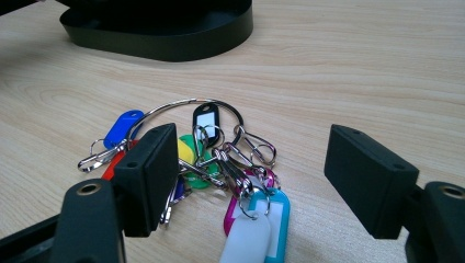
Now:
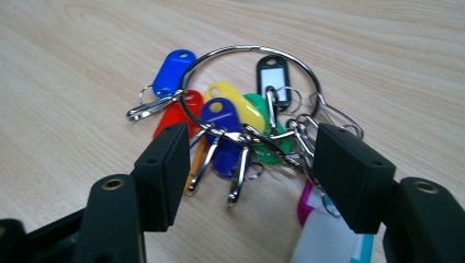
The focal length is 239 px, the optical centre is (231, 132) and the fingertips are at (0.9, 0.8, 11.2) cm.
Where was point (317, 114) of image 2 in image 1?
[239, 141]
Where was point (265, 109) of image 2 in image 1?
[195, 144]
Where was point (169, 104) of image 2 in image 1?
[116, 154]
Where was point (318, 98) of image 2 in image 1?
[240, 129]
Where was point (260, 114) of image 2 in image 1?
[191, 150]
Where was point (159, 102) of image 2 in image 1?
[108, 153]
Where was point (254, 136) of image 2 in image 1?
[182, 166]
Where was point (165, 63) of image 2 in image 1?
[117, 121]
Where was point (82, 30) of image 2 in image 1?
[52, 107]
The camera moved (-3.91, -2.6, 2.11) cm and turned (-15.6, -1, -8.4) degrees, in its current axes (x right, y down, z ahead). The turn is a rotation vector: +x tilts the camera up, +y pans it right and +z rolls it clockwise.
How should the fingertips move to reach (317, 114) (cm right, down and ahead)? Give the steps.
Same point in image 1: (239, 141)
Lens distortion: small
Without the rotation = (239, 141) rotated by (15.6, 1, 8.4) degrees = (247, 77)
Parallax in x = 247 − 317 = -70 px
Pixels from centre = 247 − 231 = 16 px
Depth = (focal length × move right − pixels from centre × move ahead) / parallax = (239 × (-3.91) − 16 × 2.11) / (-70) = (-934.49 − 33.76) / (-70) = -968.25 / (-70) = 13.8 cm
Right of the camera = (x − centre x) × depth / focal length = (317 − 231) × 13.8 / 239 = 5.0 cm
Down from the camera = (y − centre y) × depth / focal length = (114 − 132) × 13.8 / 239 = -1.0 cm
From the fingertips = (right, down, depth) − fingertips = (5.0, -1.0, 13.8) − (0.9, 0.8, 11.2) = (4.1, -1.8, 2.6) cm
Between the fingers? no
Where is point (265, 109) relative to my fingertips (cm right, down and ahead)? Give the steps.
Same point in image 1: (195, 144)
Lens distortion: small
Without the rotation = (195, 144) rotated by (15.6, 1, 8.4) degrees = (202, 73)
Parallax in x = 202 − 265 = -63 px
Pixels from centre = 202 − 231 = -29 px
Depth = (focal length × move right − pixels from centre × move ahead) / parallax = (239 × (-3.91) − (-29) × 2.11) / (-63) = (-934.49 − (-61.19)) / (-63) = -873.3 / (-63) = 13.9 cm
Right of the camera = (x − centre x) × depth / focal length = (265 − 231) × 13.9 / 239 = 2.0 cm
Down from the camera = (y − centre y) × depth / focal length = (109 − 132) × 13.9 / 239 = -1.3 cm
From the fingertips = (right, down, depth) − fingertips = (2.0, -1.3, 13.9) − (0.9, 0.8, 11.2) = (1.1, -2.1, 2.7) cm
Between the fingers? no
